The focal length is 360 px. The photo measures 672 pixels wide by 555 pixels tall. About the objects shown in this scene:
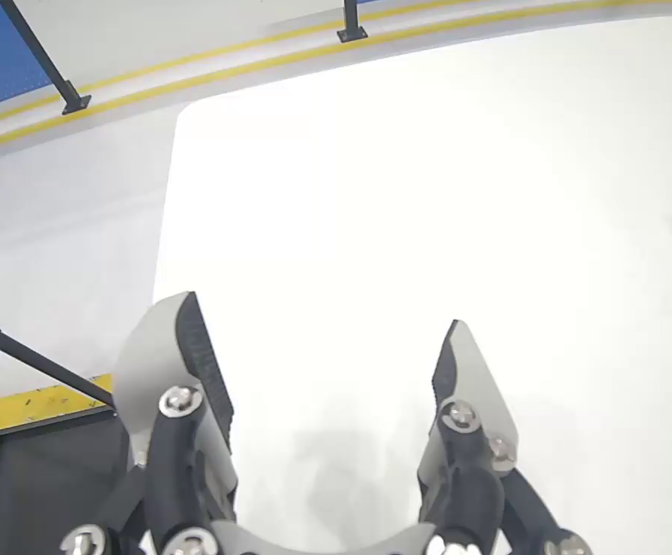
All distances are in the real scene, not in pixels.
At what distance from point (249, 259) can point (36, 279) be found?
54.78 inches

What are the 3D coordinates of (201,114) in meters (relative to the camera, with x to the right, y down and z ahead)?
(-0.145, -0.175, 0.397)

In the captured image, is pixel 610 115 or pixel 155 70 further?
pixel 155 70

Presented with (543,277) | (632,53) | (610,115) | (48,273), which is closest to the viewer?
(543,277)

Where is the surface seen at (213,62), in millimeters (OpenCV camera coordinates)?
(-606, -1065, 1840)

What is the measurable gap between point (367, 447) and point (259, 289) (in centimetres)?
12.4

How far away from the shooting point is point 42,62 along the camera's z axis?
1.59 m

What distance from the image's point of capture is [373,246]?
25.6 cm

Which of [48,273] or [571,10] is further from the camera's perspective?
[571,10]

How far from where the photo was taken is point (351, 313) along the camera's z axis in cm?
22.3

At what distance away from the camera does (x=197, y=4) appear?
167.9cm

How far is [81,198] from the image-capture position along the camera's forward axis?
145.2 centimetres

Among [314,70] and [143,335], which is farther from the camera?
[314,70]

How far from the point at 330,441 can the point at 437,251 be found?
14.2 cm

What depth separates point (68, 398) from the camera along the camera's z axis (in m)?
0.94

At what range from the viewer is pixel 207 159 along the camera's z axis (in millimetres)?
344

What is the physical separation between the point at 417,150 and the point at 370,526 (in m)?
0.28

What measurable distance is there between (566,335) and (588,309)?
24 millimetres

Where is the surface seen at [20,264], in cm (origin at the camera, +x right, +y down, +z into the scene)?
(-118.3, -5.7, 125.9)

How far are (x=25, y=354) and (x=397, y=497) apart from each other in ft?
2.15

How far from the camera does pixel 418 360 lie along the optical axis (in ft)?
0.66

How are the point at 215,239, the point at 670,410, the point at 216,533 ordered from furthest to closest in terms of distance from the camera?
the point at 215,239 > the point at 670,410 > the point at 216,533

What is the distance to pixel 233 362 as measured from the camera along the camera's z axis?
20.9cm
